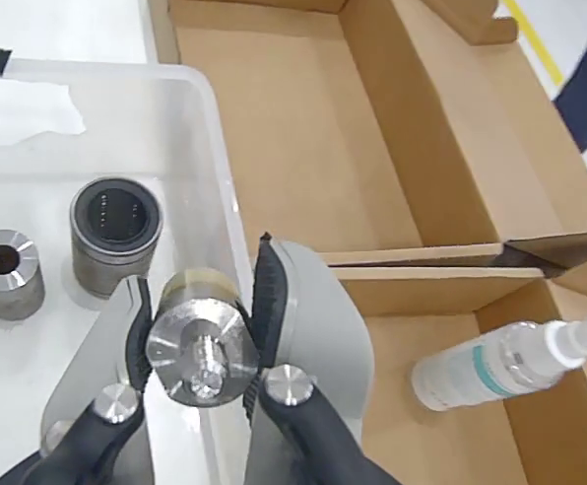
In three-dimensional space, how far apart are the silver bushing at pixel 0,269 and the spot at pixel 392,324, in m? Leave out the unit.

0.28

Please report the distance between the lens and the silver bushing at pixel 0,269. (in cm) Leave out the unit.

25

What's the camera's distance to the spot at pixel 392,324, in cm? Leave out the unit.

37

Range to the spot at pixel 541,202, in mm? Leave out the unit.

496

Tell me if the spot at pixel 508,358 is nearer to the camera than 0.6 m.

yes

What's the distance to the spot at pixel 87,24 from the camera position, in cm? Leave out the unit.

40

